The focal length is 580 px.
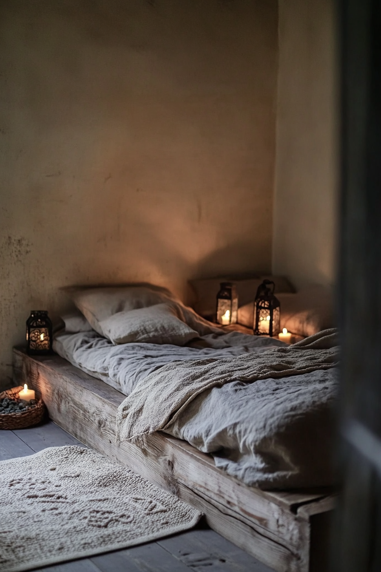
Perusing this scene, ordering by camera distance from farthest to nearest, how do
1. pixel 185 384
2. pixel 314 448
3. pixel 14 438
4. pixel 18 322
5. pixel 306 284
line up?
pixel 306 284 > pixel 18 322 > pixel 14 438 > pixel 185 384 > pixel 314 448

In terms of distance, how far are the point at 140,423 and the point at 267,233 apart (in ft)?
7.70

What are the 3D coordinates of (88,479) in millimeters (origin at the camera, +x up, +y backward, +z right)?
(-764, -2301, -403)

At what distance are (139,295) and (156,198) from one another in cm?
70

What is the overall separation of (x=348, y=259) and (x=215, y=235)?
3.35 meters

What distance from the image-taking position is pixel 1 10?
312 cm

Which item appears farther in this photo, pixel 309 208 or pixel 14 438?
pixel 309 208

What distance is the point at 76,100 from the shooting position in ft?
11.1

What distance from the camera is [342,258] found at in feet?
2.09

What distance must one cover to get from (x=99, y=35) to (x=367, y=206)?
10.4 feet

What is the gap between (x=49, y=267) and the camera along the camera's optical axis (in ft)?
11.2

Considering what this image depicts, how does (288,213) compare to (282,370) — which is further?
(288,213)

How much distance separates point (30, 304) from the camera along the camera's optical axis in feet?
11.1

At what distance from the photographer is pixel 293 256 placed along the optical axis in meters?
4.08

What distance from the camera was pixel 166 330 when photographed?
2982 millimetres

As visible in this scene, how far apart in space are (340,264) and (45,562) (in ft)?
4.89

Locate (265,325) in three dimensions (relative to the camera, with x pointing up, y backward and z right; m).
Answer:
(-0.23, -3.38, 0.44)

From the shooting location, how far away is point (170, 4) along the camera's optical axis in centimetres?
360

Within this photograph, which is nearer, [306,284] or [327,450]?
[327,450]

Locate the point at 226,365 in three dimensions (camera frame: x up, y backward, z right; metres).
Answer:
(-0.31, -2.25, 0.14)

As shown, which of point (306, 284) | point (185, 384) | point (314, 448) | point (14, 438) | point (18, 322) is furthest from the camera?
point (306, 284)

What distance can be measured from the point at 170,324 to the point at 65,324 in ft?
2.29

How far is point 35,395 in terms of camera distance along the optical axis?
3.17m
